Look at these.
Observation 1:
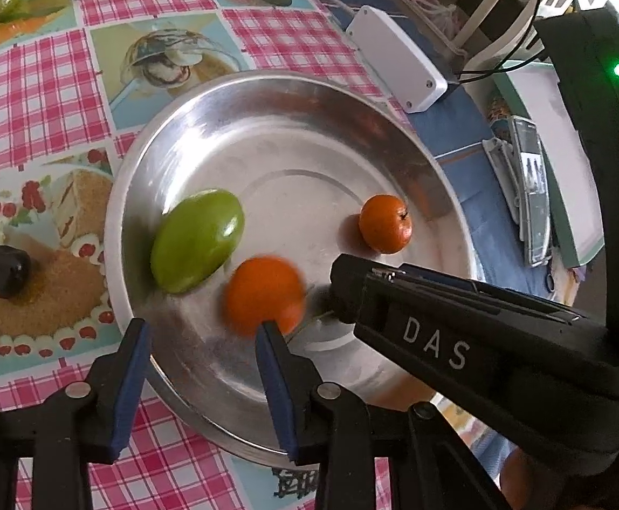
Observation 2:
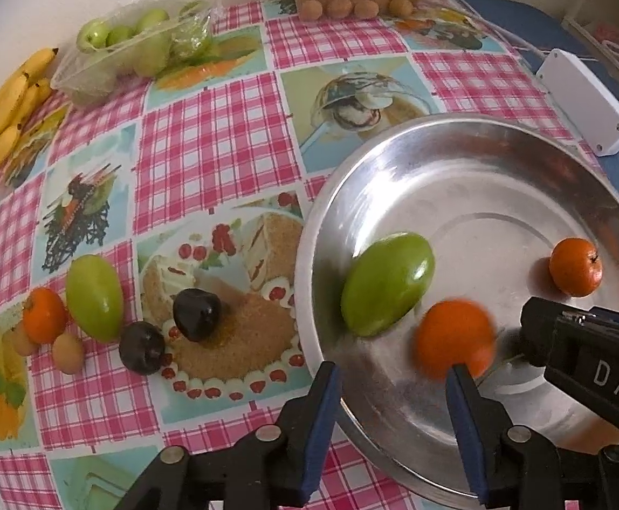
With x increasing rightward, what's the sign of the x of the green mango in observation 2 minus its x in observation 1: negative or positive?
positive
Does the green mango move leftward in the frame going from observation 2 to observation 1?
yes
